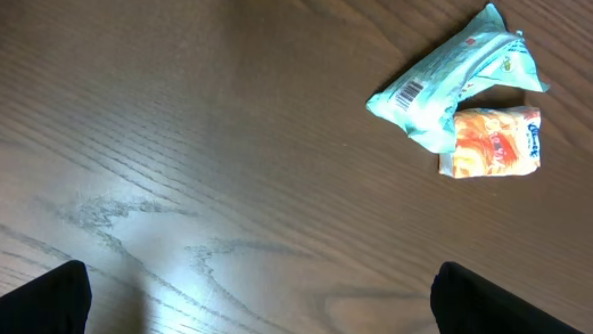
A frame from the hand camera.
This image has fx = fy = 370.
**Question:** How much approach distance remains between the fingertips and the orange packet located at <499, 139>? Tell me briefly.
**Answer:** 19.5 centimetres in the pointing direction.

**Question:** Before approaching the green packet located at <483, 59>, how far must I move horizontally and vertically to be lined up? Tell me briefly.
**Answer:** Jog 15.9 centimetres right and 1.6 centimetres up.

**Question:** State the lateral offset of the striped barcode with respect to the gripper tips. Tell me briefly.
**Answer:** For the striped barcode: 11.2 centimetres right.

**Question:** What forward distance along the gripper's pointing direction separates the fingertips from the striped barcode? Tell me briefly.
**Answer:** The striped barcode is 19.8 centimetres ahead.

**Question:** I want to know how far the green packet located at <483, 59> is from the camera. Tell me briefly.
**Answer:** The depth is 26.1 centimetres.

**Question:** Tell me if the orange packet located at <499, 139> is further right than the fingers. (Y/N)
**Answer:** Y.

